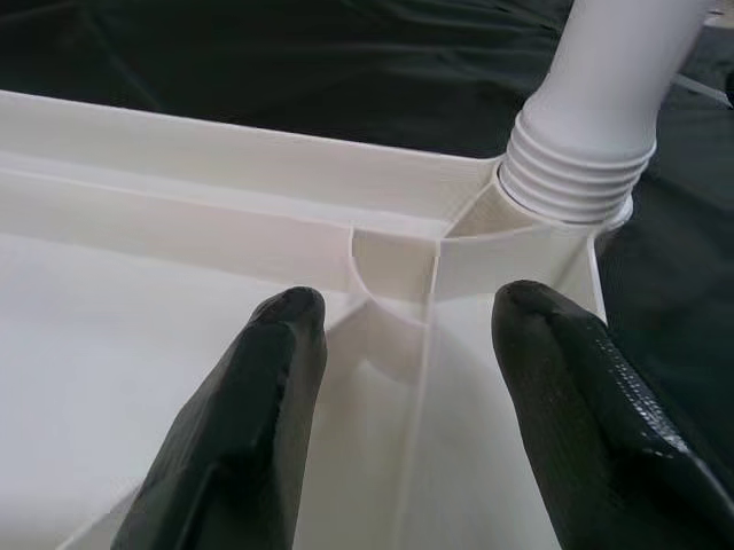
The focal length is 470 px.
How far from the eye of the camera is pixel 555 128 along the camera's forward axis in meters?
0.166

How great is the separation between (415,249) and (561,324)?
0.334ft

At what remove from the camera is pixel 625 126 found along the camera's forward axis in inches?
6.27

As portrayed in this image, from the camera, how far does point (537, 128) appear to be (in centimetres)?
16.9

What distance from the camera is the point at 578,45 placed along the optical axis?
0.151 m

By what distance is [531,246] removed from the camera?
0.181 metres

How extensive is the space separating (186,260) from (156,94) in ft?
0.626

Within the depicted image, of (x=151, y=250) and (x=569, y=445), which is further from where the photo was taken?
(x=151, y=250)

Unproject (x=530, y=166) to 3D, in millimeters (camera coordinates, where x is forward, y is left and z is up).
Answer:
(175, -60, 41)

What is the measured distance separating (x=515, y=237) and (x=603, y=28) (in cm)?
7.3

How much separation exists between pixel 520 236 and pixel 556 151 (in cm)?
3.3

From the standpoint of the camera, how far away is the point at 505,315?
96 mm

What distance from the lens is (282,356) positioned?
0.225 feet

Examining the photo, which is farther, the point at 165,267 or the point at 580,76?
the point at 165,267

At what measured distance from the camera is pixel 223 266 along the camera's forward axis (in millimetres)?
197

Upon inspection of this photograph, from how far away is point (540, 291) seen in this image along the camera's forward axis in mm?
90

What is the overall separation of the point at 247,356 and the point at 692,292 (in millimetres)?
228

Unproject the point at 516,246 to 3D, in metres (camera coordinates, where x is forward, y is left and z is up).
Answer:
(0.180, -0.056, 0.011)

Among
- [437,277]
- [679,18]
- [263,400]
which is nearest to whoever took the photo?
[263,400]

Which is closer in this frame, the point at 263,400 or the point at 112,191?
the point at 263,400

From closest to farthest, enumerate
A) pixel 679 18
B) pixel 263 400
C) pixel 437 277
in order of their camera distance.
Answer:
1. pixel 263 400
2. pixel 679 18
3. pixel 437 277

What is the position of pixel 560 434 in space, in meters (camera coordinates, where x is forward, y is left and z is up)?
(0.069, -0.028, -0.024)

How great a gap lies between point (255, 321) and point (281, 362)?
1.6 centimetres
